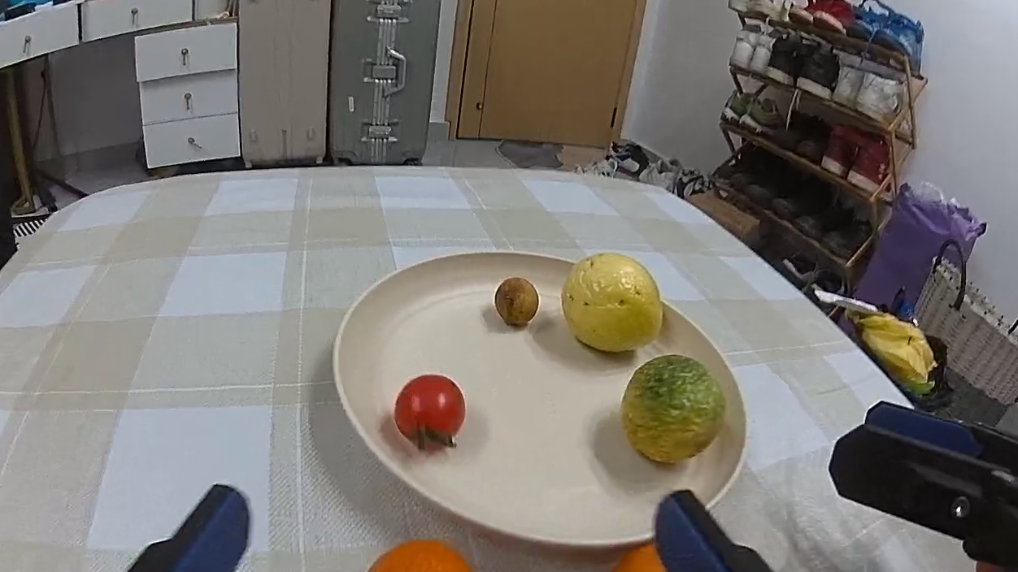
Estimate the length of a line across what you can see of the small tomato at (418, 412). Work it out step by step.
Physical span ≈ 3.4 cm
Edges: (393, 412), (465, 412)
Span in pixels = 465 - 393 = 72 px
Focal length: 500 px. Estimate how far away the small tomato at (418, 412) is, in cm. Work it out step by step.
Depth = focal length · physical span / span in pixels = 500 · 3.4 / 72 = 23.6 cm
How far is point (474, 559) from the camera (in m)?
0.202
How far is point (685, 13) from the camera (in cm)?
224.3
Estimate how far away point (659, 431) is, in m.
0.227
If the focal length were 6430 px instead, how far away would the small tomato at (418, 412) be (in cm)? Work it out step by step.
Depth = focal length · physical span / span in pixels = 6430 · 3.4 / 72 = 303.6 cm
